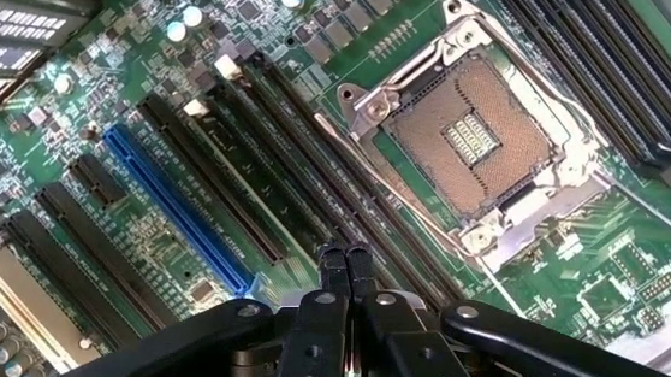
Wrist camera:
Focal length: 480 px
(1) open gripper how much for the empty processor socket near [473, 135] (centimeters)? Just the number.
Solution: 4.7
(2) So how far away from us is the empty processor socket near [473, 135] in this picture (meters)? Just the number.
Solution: 0.198
